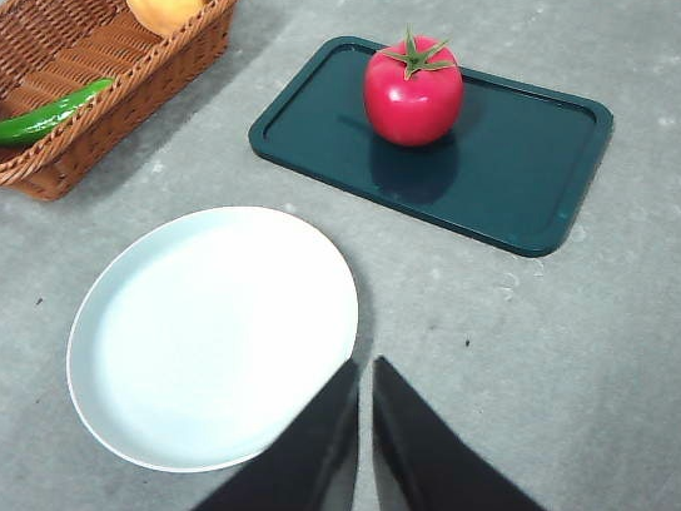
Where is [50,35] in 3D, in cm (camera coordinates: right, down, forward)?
(-27.9, -21.3, 55.4)

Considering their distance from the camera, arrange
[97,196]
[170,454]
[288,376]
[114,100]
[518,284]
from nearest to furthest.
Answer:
[170,454], [288,376], [518,284], [114,100], [97,196]

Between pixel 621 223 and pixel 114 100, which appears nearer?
pixel 621 223

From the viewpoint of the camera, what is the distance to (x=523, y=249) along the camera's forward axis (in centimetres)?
38.4

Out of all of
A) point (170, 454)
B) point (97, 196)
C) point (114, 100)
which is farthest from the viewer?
point (97, 196)

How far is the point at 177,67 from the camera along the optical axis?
0.498 metres

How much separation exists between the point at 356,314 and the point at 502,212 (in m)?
0.138

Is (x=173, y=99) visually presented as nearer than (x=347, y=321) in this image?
No

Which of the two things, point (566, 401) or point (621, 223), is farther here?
point (621, 223)

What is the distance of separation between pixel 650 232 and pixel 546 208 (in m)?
0.072

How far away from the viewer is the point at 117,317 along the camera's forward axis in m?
0.389

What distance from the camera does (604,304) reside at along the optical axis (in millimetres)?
363

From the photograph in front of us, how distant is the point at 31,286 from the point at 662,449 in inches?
16.79

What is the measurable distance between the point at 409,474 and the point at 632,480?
0.286 meters

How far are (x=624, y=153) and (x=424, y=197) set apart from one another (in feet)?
0.528

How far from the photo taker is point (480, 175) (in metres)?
0.428

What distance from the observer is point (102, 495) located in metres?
0.333

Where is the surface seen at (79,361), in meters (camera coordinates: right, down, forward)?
(-0.163, 0.066, 0.364)

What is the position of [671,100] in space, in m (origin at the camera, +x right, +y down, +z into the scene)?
(0.274, -0.128, 0.456)

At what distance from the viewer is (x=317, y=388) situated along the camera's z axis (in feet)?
1.122

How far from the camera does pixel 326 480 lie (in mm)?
79

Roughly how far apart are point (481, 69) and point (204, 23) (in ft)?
0.801

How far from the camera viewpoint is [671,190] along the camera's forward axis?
0.407 metres
